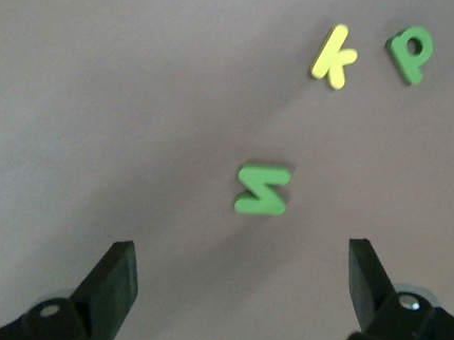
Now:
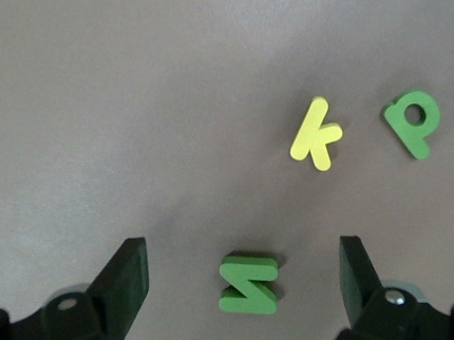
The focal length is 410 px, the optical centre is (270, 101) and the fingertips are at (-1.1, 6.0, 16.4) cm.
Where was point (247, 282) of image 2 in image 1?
[262, 185]
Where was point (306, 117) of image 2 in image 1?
[328, 41]
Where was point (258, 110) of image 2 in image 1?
[284, 31]
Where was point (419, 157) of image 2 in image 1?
[413, 83]
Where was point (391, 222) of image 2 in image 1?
[386, 138]
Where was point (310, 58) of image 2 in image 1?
out of view
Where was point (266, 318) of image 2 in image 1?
[275, 218]
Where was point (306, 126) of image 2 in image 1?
[327, 48]
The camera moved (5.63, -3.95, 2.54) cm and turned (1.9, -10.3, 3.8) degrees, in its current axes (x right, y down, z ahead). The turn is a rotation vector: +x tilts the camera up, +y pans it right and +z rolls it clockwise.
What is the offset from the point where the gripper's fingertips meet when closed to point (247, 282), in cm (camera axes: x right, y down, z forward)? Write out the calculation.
Match in image 1: (262, 185)
Lens distortion: small
Without the rotation = (262, 185) rotated by (-1.9, 10.3, -3.8) degrees = (343, 198)
Shift in x = 343 - 247 = 96 px
Pixels from centre = 343 - 270 = 73 px
Depth = (focal length * move right - pixels from centre * move ahead) / shift = (410 * 5.63 - 73 * 2.54) / 96 = (2308.3 - 185.42) / 96 = 2122.88 / 96 = 22.1 cm
Right of the camera = (x - centre x) * depth / focal length = (247 - 270) * 22.1 / 410 = -1.2 cm
Down from the camera = (y - centre y) * depth / focal length = (282 - 101) * 22.1 / 410 = 9.8 cm
From the fingertips = (right, down, depth) - fingertips = (-1.2, 9.8, 22.1) - (-1.1, 6.0, 16.4) = (-0.1, 3.8, 5.7) cm
Between the fingers? no
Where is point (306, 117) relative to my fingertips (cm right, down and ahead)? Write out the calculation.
Match in image 1: (328, 41)
Lens distortion: small
Without the rotation = (328, 41) rotated by (-1.9, 10.3, -3.8) degrees = (402, 46)
Shift in x = 402 - 306 = 96 px
Pixels from centre = 402 - 270 = 132 px
Depth = (focal length * move right - pixels from centre * move ahead) / shift = (410 * 5.63 - 132 * 2.54) / 96 = (2308.3 - 335.28) / 96 = 1973.02 / 96 = 20.6 cm
Right of the camera = (x - centre x) * depth / focal length = (306 - 270) * 20.6 / 410 = 1.8 cm
Down from the camera = (y - centre y) * depth / focal length = (117 - 101) * 20.6 / 410 = 0.8 cm
From the fingertips = (right, down, depth) - fingertips = (1.8, 0.8, 20.6) - (-1.1, 6.0, 16.4) = (2.9, -5.2, 4.2) cm
Between the fingers? no
